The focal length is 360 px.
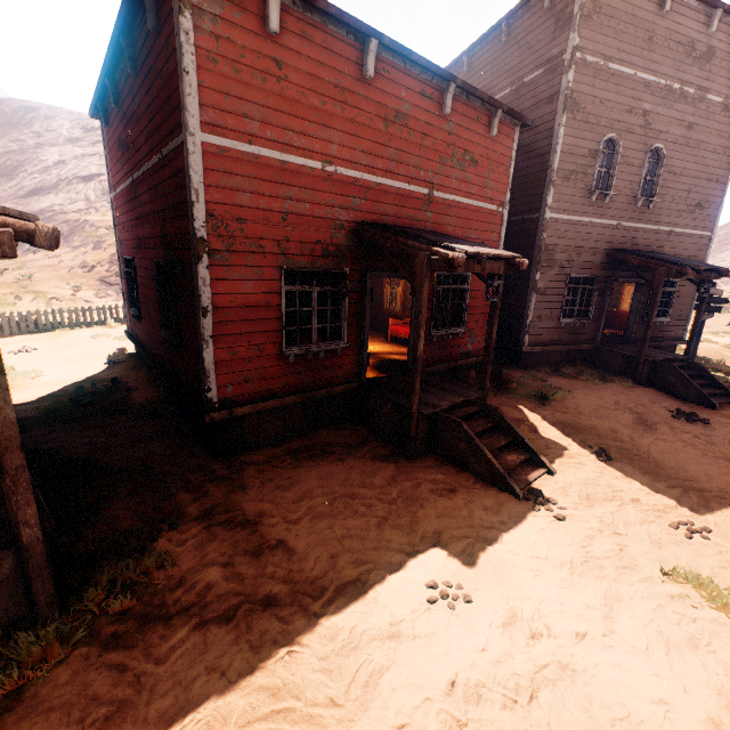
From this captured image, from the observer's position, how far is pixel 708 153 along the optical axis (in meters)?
12.3

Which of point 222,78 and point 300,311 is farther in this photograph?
point 300,311

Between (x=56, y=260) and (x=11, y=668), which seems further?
(x=56, y=260)

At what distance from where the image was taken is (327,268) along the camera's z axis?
670 cm

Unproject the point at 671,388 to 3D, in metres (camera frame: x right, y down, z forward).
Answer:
(9.14, 0.70, 10.89)

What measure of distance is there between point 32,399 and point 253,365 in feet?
20.7

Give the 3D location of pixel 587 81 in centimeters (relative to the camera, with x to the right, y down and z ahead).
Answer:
(616, -783, 1008)

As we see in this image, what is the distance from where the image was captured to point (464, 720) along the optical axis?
286 centimetres

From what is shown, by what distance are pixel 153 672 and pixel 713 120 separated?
62.8 feet

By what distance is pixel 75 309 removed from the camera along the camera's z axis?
49.1ft

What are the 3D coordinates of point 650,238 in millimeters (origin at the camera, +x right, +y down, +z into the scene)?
(9742, -4298, 12445)

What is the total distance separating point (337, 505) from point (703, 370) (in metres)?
12.3

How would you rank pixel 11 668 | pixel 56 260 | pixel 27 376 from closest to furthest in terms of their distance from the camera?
pixel 11 668, pixel 27 376, pixel 56 260

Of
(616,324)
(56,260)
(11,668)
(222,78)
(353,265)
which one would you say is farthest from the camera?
(56,260)

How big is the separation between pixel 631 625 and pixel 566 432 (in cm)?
455

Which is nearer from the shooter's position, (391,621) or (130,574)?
(391,621)

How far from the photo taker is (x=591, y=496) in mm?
5801

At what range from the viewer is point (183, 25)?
455 cm

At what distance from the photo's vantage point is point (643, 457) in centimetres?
710

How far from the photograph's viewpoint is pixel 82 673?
3072 mm

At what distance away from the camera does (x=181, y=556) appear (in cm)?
428

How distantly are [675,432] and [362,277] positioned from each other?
26.0 ft

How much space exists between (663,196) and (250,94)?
13579mm
